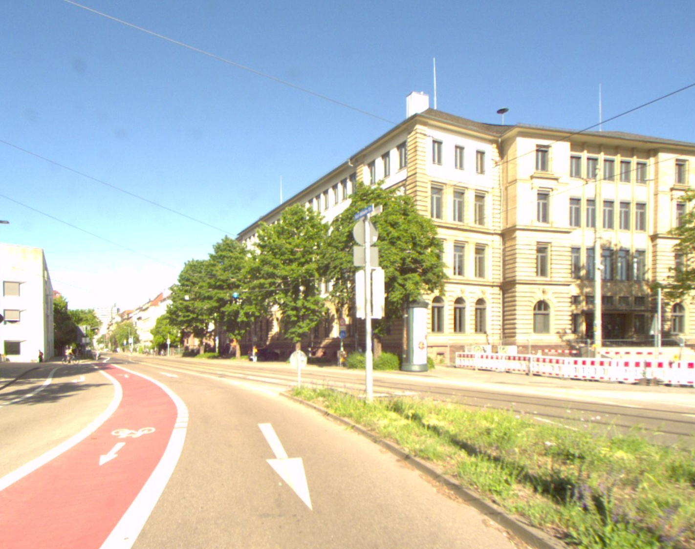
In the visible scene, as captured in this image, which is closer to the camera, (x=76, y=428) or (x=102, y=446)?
(x=102, y=446)

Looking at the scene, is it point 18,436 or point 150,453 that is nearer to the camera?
point 150,453

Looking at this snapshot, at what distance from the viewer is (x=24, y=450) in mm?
6605

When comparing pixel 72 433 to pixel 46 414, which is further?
pixel 46 414

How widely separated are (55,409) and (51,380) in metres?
12.7

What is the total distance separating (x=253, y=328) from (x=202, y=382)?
4542 cm

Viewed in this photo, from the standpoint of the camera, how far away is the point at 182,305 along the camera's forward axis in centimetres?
6275

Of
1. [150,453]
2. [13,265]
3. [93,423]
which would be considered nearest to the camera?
[150,453]

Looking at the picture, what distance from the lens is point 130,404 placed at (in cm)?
1253

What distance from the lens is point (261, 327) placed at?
208ft

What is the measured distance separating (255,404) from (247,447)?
538 cm

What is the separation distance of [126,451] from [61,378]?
2113cm

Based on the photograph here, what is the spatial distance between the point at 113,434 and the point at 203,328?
2406 inches

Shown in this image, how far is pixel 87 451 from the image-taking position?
21.7 feet

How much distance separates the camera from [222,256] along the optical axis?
55.0 meters

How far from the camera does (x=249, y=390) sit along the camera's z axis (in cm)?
1631

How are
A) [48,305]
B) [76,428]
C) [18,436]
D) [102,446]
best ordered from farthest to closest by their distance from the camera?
[48,305]
[76,428]
[18,436]
[102,446]

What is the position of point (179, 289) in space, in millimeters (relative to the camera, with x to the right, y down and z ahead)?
(-26393, 1997, 68050)

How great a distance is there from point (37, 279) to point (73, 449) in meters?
52.2

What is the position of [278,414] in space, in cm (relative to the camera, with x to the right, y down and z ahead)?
(-166, 342, 1055)

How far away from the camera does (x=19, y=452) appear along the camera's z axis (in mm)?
6474

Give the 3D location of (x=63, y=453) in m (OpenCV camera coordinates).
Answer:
(-4.74, 2.94, 6.48)

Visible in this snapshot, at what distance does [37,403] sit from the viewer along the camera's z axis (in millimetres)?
13012
